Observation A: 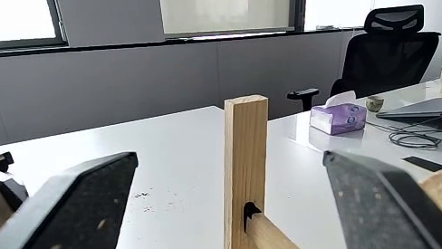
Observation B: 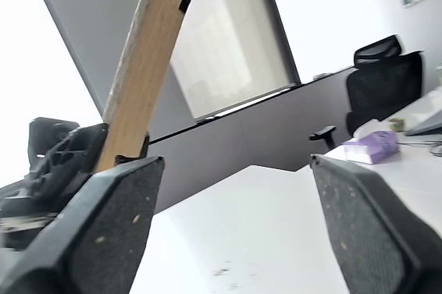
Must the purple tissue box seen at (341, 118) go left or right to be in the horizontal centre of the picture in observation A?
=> left
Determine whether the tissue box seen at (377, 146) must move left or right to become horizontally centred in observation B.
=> left
